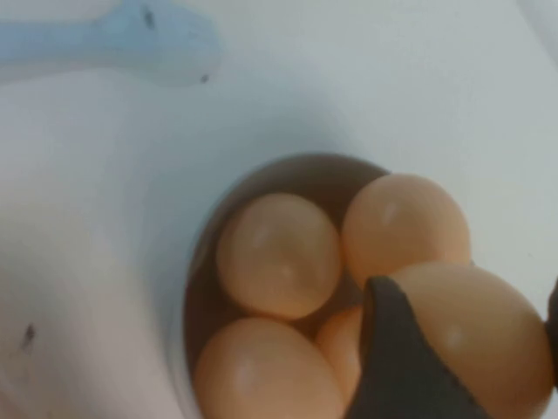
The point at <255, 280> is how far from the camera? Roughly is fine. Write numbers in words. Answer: Seventeen centimetres.
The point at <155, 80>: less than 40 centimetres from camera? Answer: Yes.
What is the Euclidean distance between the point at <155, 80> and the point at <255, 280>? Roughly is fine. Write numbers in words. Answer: Eleven centimetres.
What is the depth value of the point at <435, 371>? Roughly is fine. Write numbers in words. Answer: Eight centimetres.
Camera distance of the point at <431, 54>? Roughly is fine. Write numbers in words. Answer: Thirty-three centimetres.
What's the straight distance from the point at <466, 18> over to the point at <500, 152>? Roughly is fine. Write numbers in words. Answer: Ten centimetres.
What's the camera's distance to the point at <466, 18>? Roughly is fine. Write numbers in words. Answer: Thirty-six centimetres.
